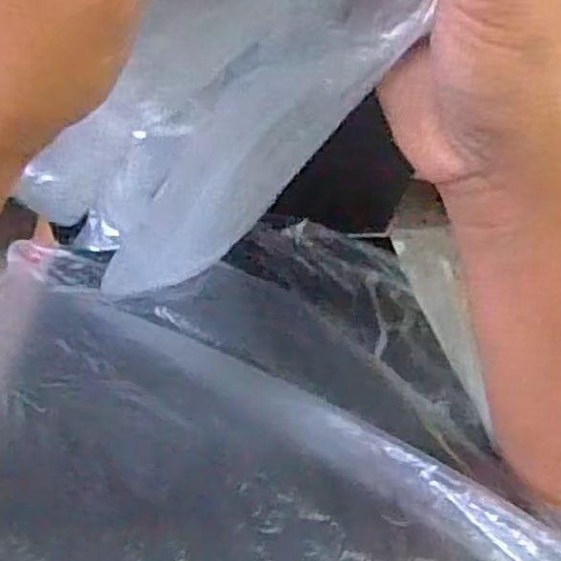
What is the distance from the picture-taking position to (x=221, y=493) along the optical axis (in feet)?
0.91

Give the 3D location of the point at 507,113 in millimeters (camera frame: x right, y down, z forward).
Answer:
(64, -45, 224)

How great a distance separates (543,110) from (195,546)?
0.601ft

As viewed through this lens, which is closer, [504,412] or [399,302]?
[504,412]

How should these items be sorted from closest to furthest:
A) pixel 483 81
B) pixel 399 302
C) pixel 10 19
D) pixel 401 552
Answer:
pixel 10 19
pixel 483 81
pixel 401 552
pixel 399 302

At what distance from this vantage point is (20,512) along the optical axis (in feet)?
0.85

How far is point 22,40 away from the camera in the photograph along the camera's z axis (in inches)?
7.79

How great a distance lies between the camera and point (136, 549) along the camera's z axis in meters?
0.25

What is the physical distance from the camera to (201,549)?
0.26m

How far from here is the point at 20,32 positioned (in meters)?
0.20

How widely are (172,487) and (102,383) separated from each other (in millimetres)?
81

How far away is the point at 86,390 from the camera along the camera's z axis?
334 millimetres

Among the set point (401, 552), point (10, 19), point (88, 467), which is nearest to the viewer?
point (10, 19)

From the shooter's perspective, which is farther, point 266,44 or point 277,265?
point 277,265

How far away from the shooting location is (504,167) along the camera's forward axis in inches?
9.29

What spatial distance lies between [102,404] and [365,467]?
0.12m

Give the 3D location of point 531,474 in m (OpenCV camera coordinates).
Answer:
(0.108, 0.085, 0.307)

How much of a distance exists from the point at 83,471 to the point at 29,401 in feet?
0.18

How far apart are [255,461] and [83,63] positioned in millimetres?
166

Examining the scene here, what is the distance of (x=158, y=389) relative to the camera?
0.34 meters

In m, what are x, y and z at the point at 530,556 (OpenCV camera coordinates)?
(0.093, 0.104, 0.261)

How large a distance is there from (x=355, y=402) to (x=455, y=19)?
0.18 metres

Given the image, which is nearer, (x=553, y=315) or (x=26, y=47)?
(x=26, y=47)
